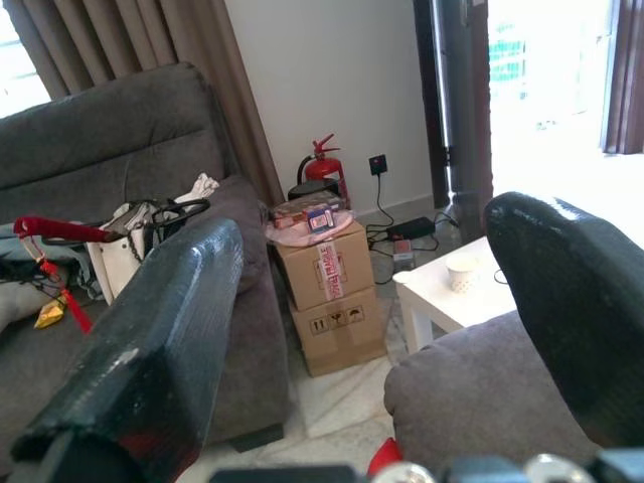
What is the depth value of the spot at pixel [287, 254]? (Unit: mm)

1043

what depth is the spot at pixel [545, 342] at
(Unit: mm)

81

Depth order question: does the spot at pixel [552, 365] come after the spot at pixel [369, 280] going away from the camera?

No.

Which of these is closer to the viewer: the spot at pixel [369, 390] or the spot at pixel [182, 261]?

spot at pixel [182, 261]

